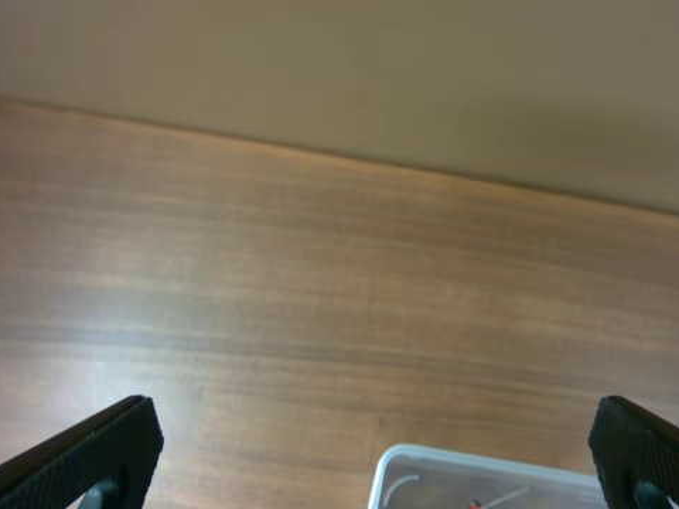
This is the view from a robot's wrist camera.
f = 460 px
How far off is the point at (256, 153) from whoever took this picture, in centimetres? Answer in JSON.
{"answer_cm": 54.7}
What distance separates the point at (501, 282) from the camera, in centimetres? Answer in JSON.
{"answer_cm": 48.4}
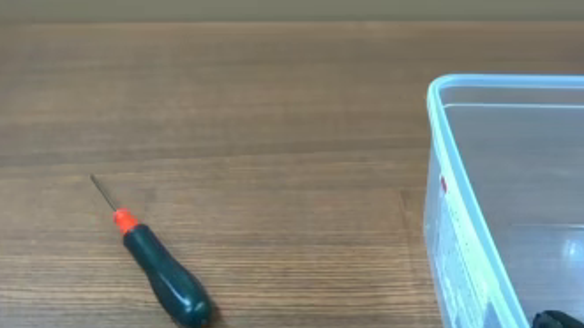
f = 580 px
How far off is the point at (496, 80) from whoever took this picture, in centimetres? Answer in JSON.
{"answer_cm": 30.2}
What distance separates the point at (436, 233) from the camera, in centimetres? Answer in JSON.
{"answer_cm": 30.2}
